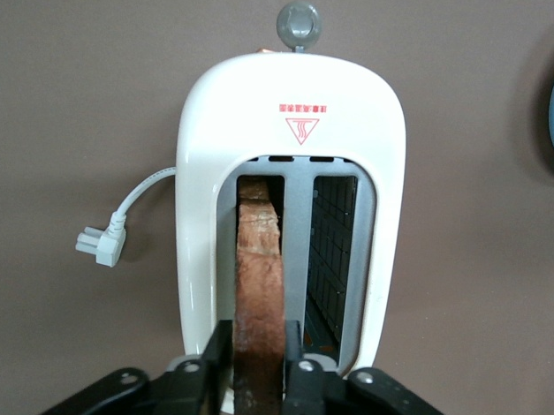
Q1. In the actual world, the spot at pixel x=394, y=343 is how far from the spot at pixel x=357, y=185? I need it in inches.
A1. Roughly 12.6 inches

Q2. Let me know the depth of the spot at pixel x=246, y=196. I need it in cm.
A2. Roughly 18.8 centimeters

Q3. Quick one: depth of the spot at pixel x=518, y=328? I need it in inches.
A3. Roughly 18.2 inches

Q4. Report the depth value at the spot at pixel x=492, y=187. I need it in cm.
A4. Roughly 39.5 centimeters

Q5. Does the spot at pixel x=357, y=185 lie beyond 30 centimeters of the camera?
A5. No

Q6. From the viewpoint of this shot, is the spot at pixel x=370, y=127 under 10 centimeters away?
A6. No

